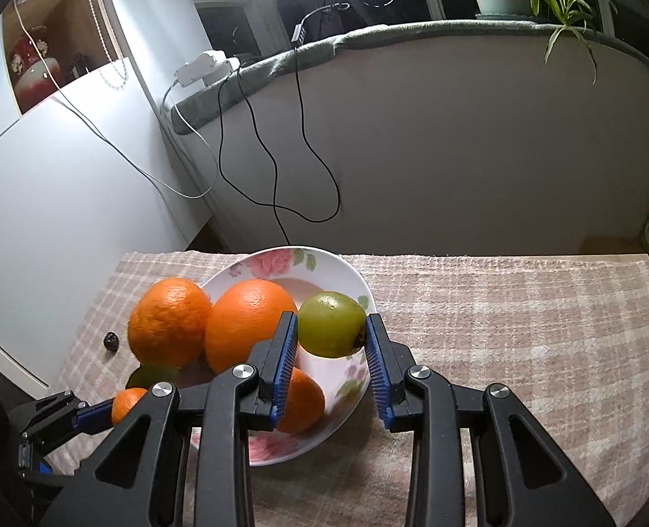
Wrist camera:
Query: Which is further off, the mandarin @ (302,399) or the spot at (510,111)?
(A) the mandarin @ (302,399)
(B) the spot at (510,111)
Result: (B)
Query: Which is further off, the spot at (271,305) or the green fruit @ (331,324)?
(A) the spot at (271,305)
(B) the green fruit @ (331,324)
Result: (A)
Query: Which is further off, the spot at (430,142) or the oranges @ (168,322)?
(A) the spot at (430,142)
(B) the oranges @ (168,322)
Result: (A)
Query: Which is further off, the spot at (208,193) or the spot at (294,393)?
(A) the spot at (208,193)
(B) the spot at (294,393)
Result: (A)
Query: Which is further off, the spot at (367,428) or the spot at (517,171)?
(A) the spot at (517,171)
(B) the spot at (367,428)
Result: (A)
Query: Kindly provide the distance between the oranges @ (168,322) and the mandarin @ (302,399).
(A) 48 millimetres
(B) 24 millimetres
(C) 95 millimetres
(D) 190 millimetres
Result: (C)
